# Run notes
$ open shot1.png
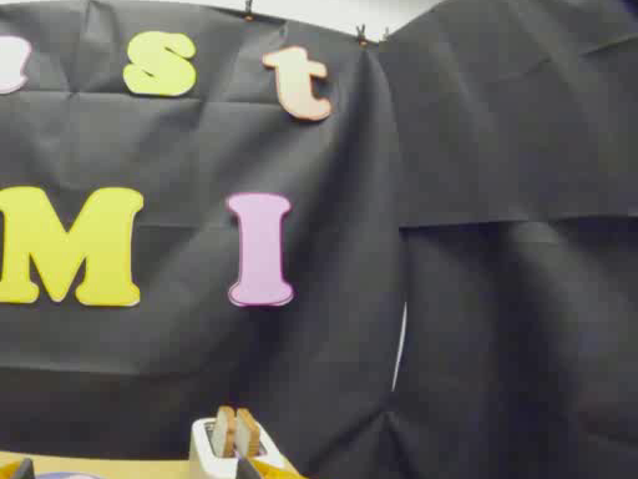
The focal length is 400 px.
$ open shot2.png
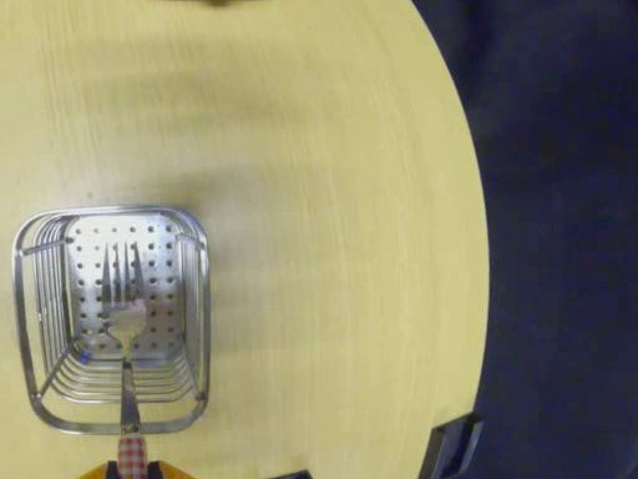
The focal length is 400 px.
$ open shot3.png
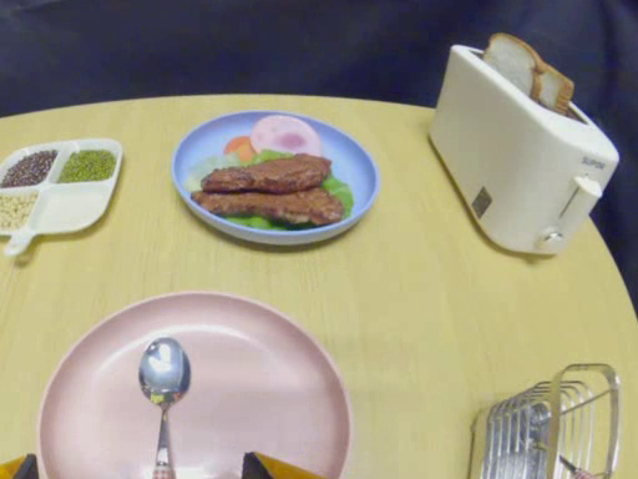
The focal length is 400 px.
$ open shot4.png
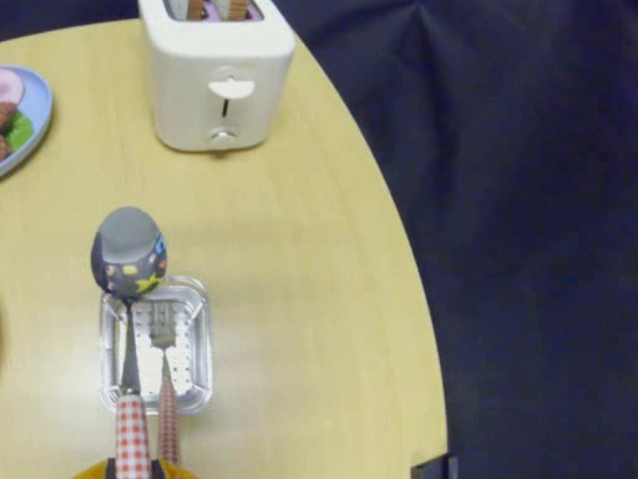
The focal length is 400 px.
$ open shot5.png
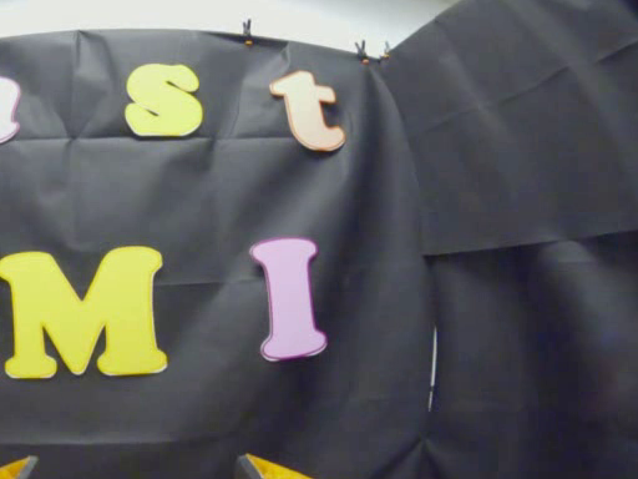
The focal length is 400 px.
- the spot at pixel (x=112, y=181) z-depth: 0.749 m
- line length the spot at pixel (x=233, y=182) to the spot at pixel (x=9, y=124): 0.536 m
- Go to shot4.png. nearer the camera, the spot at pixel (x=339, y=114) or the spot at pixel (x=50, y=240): the spot at pixel (x=50, y=240)
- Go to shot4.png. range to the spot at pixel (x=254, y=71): 0.320 m
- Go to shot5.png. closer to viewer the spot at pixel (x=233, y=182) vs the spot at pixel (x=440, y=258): the spot at pixel (x=233, y=182)
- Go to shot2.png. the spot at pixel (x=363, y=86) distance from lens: 0.295 m
